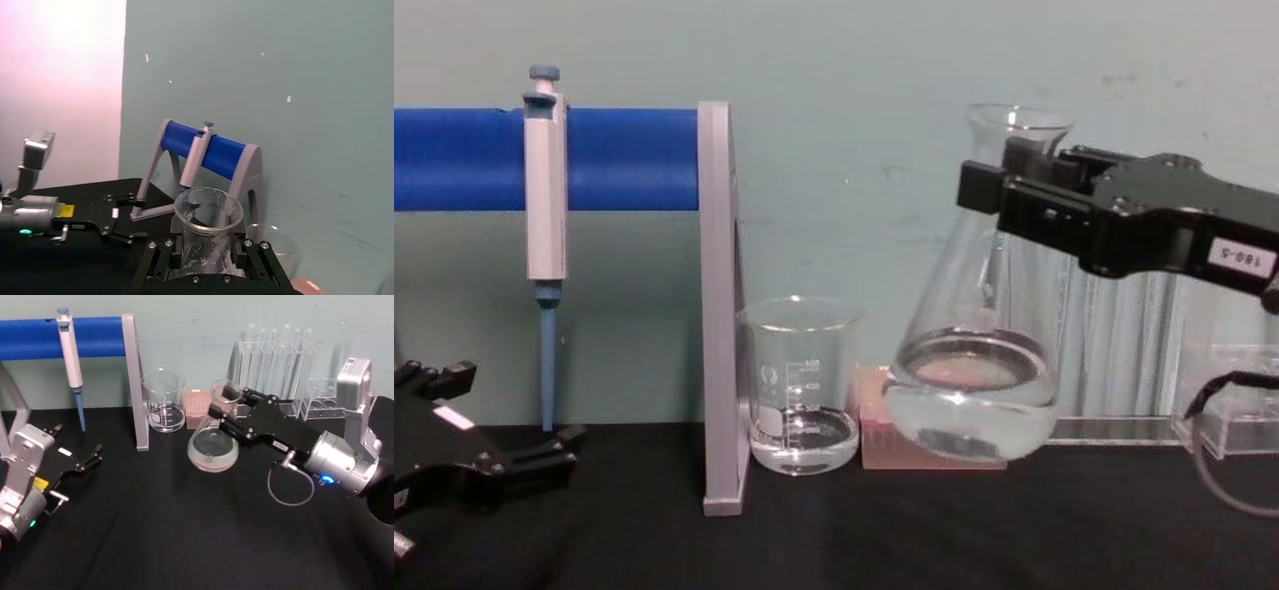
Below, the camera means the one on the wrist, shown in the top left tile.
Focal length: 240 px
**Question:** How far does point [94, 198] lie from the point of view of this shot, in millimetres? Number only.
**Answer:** 710

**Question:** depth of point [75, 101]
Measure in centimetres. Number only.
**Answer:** 98.3

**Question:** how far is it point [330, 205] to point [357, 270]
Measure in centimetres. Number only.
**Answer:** 10.4

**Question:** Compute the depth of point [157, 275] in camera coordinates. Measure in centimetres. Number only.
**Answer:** 11.6

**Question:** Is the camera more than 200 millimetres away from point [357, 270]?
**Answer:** yes

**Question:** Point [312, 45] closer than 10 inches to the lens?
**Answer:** no

